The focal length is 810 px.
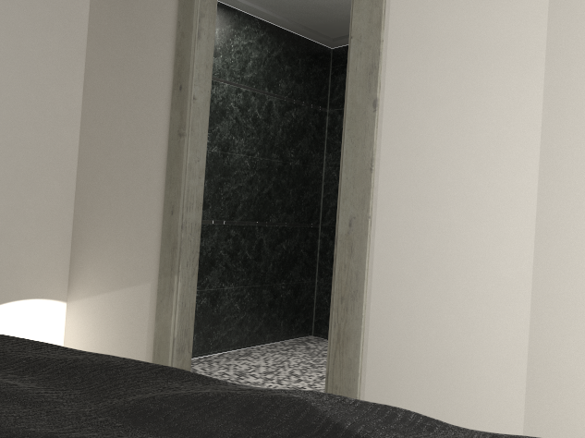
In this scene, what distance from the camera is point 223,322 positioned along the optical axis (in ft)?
22.0

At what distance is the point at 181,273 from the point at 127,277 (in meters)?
0.49

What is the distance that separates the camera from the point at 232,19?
6535 mm

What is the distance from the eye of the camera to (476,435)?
63.6 inches

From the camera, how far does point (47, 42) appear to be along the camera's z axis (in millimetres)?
5069

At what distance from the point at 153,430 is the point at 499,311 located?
2098mm

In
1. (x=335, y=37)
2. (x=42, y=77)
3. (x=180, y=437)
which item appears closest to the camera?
(x=180, y=437)

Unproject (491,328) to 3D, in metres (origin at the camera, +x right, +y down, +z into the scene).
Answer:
(0.84, 0.46, 3.35)

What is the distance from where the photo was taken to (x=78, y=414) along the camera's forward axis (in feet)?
5.34

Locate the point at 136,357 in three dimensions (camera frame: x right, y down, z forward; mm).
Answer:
(-896, 798, 4826)

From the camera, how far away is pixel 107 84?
5.14 meters

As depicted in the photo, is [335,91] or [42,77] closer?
[42,77]

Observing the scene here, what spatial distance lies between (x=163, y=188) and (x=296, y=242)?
2935 millimetres

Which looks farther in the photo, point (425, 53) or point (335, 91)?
point (335, 91)

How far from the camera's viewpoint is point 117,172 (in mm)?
5028

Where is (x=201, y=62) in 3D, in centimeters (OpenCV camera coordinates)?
(-51, -89, 461)

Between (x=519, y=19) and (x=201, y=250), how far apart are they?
368cm

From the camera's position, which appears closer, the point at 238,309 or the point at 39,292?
the point at 39,292

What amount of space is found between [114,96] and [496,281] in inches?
111

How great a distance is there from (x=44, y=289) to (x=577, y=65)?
11.6 feet

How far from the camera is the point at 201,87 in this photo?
4.61 m

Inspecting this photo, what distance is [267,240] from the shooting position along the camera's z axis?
23.4 feet

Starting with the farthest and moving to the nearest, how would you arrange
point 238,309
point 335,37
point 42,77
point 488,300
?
point 335,37, point 238,309, point 42,77, point 488,300
